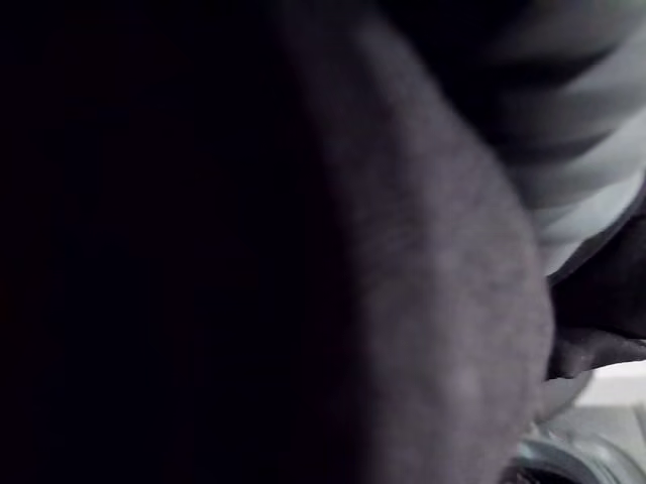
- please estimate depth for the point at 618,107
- Around 6.6 centimetres.
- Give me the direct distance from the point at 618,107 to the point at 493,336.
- Around 5.7 centimetres.
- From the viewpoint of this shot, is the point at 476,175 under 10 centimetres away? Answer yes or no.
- Yes.
